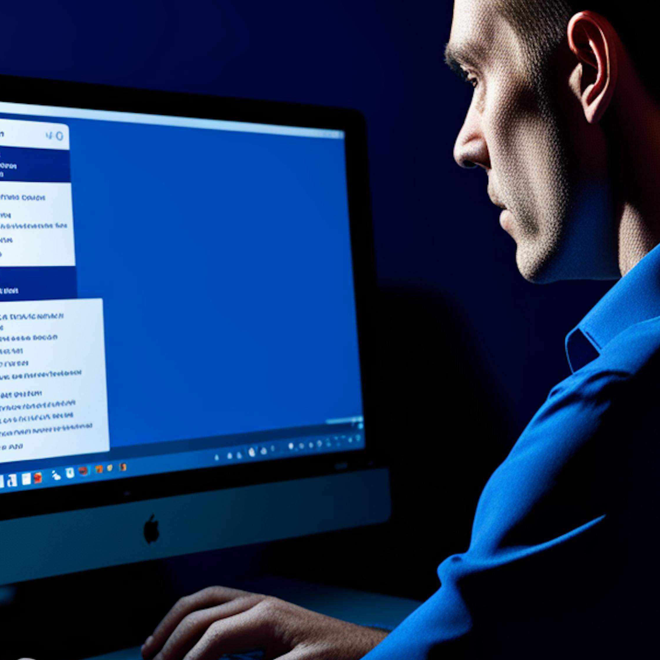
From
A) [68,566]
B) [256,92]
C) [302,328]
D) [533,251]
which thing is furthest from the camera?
[256,92]

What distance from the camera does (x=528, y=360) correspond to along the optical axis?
1.57m

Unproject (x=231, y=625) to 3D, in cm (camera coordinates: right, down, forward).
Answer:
(-9, 26, 87)

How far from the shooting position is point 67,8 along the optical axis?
3.94 ft

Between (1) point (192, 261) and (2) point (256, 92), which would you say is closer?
(1) point (192, 261)

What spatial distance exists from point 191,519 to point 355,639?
0.26 m

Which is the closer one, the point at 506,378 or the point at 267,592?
the point at 267,592

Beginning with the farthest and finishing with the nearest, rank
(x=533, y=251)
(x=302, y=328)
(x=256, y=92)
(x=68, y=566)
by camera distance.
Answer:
(x=256, y=92) > (x=302, y=328) > (x=68, y=566) > (x=533, y=251)

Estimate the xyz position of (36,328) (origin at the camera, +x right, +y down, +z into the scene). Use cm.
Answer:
(-28, 0, 95)

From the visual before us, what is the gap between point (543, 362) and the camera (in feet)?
5.13

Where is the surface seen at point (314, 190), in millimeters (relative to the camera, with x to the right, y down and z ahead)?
(-19, -166, 1196)

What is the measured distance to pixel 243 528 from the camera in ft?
3.57

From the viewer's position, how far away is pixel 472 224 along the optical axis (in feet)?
5.26

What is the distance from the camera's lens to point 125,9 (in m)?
1.26

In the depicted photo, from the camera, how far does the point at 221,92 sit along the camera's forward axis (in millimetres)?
1351

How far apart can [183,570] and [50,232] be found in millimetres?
500

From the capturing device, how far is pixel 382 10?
1.55 metres

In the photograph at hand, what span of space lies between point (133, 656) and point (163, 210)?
1.49 feet

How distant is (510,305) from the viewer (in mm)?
1581

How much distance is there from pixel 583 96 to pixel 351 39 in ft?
2.83

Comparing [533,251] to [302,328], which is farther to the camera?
[302,328]

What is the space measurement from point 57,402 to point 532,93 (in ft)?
1.73

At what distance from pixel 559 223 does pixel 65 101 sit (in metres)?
0.51
